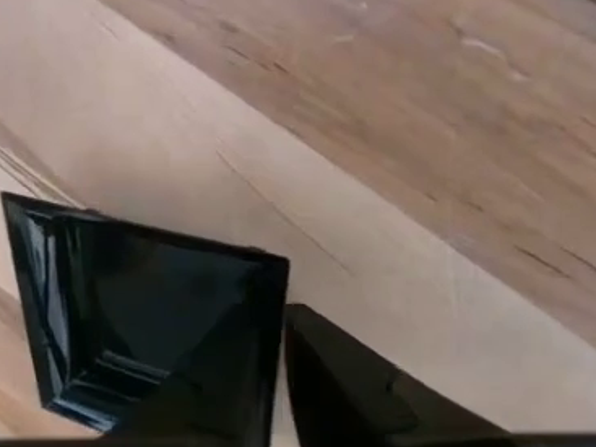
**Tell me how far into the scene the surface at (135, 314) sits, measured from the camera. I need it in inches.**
4.7 inches.

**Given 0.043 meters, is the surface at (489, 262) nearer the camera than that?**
No.

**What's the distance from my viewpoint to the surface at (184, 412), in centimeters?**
6.0 centimeters.

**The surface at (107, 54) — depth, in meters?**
0.102 meters.

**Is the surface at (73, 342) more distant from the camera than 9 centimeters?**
Yes.

